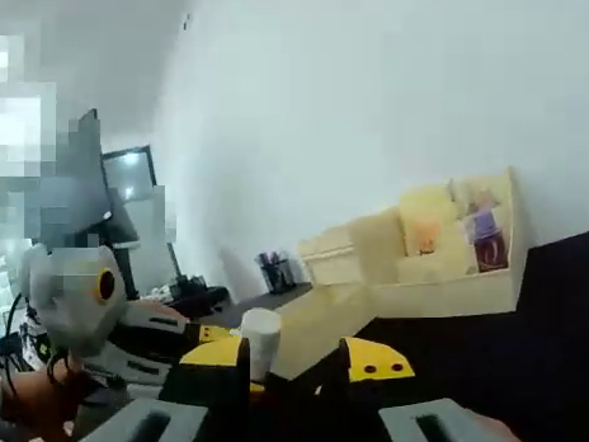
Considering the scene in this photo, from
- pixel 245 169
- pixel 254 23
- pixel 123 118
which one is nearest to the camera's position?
pixel 254 23

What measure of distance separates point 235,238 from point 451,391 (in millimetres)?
1136

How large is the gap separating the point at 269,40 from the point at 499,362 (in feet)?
3.03

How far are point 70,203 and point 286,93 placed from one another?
30.17 inches

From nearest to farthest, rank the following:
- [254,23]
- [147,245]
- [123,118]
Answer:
[254,23] → [123,118] → [147,245]

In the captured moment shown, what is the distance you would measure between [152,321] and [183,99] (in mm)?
1549

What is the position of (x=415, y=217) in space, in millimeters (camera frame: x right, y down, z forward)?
(204, -5, 421)

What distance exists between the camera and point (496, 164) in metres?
0.35

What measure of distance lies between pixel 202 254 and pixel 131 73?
1493mm

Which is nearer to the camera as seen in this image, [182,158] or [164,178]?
[182,158]

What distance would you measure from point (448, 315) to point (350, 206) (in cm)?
39.9

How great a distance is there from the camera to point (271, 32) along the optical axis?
2.272 ft

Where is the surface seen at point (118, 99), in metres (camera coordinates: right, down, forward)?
(-1.494, -1.014, 1.744)

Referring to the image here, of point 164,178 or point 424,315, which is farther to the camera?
point 164,178

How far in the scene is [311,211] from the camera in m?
0.77

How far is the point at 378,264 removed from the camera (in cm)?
40.1

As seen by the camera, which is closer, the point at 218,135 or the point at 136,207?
the point at 218,135

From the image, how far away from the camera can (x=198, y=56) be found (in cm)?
113.0

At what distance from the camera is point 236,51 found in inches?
33.90

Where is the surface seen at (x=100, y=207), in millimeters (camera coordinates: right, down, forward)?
(-549, -35, 617)

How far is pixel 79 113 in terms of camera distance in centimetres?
160.4

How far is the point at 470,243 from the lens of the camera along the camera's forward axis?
13.21 inches

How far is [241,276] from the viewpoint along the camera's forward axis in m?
1.28
